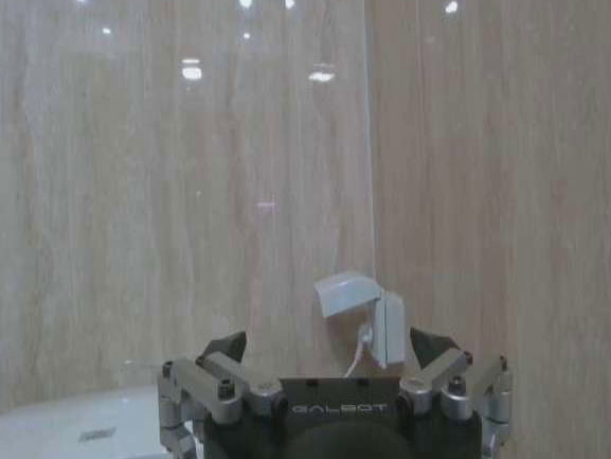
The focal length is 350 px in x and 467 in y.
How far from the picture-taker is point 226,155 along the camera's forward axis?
2.400 feet

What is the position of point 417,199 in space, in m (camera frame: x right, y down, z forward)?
(0.182, -0.035, 0.550)

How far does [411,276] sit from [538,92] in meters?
0.312

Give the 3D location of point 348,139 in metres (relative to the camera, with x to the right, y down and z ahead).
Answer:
(0.098, -0.147, 0.761)

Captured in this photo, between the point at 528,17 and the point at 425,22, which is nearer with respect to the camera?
the point at 528,17

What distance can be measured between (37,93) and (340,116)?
0.613 meters

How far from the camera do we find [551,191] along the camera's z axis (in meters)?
0.295

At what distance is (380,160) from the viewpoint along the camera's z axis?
0.705m

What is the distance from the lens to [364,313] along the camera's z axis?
732 mm

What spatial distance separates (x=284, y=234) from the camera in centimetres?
73.8

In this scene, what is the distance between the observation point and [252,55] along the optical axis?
29.42 inches

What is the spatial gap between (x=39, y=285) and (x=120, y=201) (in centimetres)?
19.1

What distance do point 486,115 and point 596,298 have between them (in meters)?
0.188

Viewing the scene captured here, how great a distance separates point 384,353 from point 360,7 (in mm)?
568

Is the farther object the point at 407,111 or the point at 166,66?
the point at 166,66

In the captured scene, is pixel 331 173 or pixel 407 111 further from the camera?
pixel 331 173

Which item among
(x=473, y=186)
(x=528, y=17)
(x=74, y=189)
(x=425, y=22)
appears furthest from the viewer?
(x=74, y=189)

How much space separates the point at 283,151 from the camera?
29.31 inches

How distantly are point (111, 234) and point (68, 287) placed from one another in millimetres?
111

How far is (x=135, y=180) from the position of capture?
71.0 cm

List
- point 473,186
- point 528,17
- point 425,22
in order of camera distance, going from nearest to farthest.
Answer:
point 528,17, point 473,186, point 425,22

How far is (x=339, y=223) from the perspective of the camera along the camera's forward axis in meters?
0.752

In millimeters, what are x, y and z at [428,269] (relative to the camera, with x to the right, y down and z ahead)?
(190, 47, 521)
